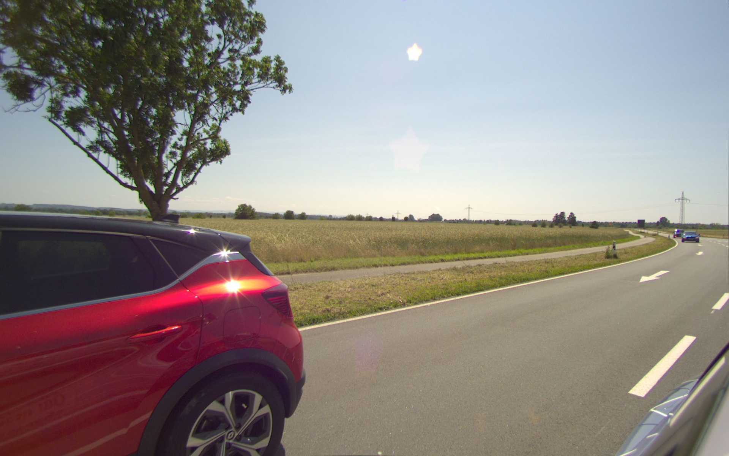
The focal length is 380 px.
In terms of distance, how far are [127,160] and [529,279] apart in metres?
12.7

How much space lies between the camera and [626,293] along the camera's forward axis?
29.3ft

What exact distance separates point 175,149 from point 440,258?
502 inches

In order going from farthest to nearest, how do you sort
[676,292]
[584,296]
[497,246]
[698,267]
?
[497,246] > [698,267] > [676,292] > [584,296]

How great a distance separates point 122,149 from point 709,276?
1925 cm

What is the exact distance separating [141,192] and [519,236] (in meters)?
25.7

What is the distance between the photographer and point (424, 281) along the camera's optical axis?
11088mm

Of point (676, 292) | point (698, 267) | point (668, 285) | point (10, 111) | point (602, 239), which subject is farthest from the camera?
point (602, 239)

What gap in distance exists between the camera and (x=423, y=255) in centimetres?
2104

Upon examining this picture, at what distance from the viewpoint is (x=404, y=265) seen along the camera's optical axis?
16.8 m

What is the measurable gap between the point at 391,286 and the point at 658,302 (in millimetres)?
5764

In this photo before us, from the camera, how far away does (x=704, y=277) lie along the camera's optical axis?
12.1 m

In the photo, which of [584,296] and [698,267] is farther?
[698,267]

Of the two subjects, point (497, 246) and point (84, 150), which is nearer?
point (84, 150)

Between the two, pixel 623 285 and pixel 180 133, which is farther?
pixel 180 133

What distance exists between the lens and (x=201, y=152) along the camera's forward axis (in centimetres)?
1300

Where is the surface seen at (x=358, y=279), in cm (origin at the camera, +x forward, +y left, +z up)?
(1133, 3, -161)

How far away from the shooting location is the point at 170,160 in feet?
41.9

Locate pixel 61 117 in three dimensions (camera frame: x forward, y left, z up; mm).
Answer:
(11550, 9129, 3126)

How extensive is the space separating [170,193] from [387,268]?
8.51 meters

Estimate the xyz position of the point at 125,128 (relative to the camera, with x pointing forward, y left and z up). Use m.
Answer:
(11.12, 6.90, 2.70)

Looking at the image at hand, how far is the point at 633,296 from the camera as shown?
8.63m

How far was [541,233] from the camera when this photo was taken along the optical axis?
32239mm
